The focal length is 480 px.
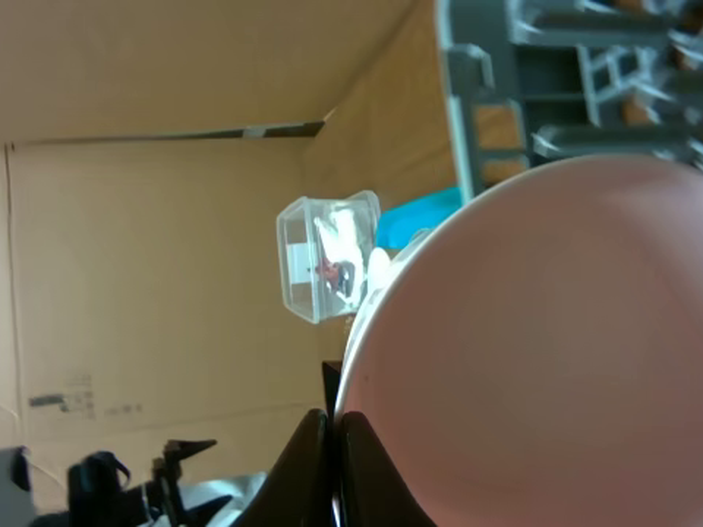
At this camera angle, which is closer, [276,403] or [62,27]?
[62,27]

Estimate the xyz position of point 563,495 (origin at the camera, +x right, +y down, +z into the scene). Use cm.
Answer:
(5.5, 6.1, 12.6)

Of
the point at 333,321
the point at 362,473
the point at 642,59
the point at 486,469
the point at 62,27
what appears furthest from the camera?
the point at 333,321

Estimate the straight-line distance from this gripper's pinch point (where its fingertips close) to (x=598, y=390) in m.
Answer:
0.074

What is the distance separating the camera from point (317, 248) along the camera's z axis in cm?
84.9

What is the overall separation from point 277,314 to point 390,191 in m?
0.585

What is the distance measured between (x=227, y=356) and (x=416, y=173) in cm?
72.3

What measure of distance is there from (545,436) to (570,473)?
13mm

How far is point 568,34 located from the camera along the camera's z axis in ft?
0.802

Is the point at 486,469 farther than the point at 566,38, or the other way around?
the point at 566,38

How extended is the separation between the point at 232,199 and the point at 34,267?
1.442 ft

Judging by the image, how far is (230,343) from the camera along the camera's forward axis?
1.092m

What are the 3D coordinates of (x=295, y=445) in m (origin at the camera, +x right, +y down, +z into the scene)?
(-0.009, 0.029, 0.076)

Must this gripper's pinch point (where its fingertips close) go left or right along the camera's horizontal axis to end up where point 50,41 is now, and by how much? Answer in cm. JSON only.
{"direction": "left", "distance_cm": 34.4}

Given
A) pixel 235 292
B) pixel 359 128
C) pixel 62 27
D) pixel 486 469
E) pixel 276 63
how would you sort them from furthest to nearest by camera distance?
1. pixel 235 292
2. pixel 359 128
3. pixel 276 63
4. pixel 62 27
5. pixel 486 469

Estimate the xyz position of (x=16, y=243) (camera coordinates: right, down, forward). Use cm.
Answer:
(-70.2, -4.1, 96.4)

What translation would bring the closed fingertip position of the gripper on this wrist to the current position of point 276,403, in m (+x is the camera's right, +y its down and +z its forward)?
(-0.176, 0.297, 1.027)

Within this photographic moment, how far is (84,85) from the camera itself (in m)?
0.658

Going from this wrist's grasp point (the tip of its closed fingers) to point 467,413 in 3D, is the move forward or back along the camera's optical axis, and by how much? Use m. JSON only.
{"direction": "forward", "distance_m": 0.024}

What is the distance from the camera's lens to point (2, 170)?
37.21 inches

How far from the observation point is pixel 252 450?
1.107 meters

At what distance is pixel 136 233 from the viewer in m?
1.026

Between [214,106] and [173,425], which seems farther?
[173,425]

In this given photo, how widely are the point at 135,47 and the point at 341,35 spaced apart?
253 mm

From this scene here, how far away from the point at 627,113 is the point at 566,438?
0.207 metres

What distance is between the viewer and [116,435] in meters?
1.029

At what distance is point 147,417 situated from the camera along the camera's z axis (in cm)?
104.1
